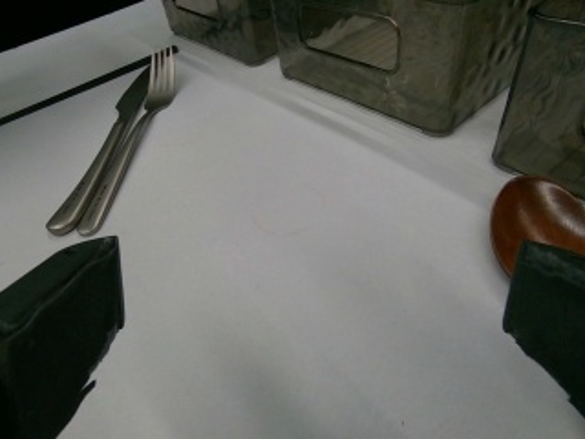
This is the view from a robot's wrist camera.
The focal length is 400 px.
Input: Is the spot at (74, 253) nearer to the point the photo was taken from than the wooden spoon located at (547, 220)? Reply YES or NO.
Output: YES
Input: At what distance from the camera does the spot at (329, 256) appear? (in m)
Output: 0.188 metres
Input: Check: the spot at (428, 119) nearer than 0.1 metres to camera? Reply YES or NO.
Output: NO
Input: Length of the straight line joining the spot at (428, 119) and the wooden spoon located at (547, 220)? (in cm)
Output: 9.5 centimetres
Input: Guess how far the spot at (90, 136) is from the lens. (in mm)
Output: 298 millimetres
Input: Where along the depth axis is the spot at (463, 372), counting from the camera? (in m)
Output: 0.144 metres
